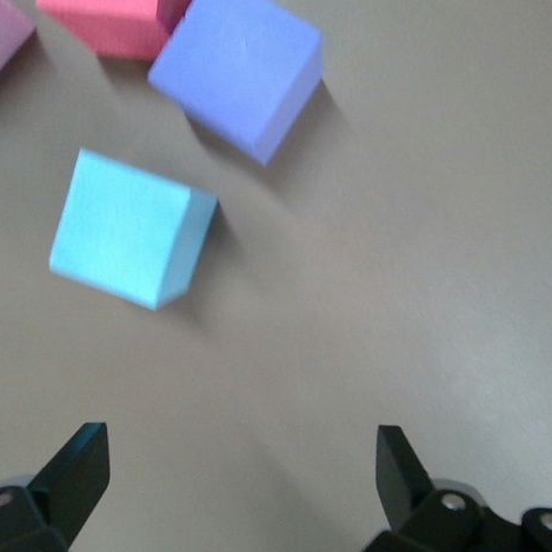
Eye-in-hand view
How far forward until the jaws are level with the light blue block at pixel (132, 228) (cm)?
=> 6.3
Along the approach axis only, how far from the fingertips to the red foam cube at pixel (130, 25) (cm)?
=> 7.7
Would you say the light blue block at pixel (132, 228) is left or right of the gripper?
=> left
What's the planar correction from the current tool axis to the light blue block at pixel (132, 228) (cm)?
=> left 5.7 / up 8.1
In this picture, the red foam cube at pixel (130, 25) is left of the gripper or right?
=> left
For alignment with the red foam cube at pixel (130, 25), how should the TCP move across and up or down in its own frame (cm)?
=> left 6.0 / up 18.2
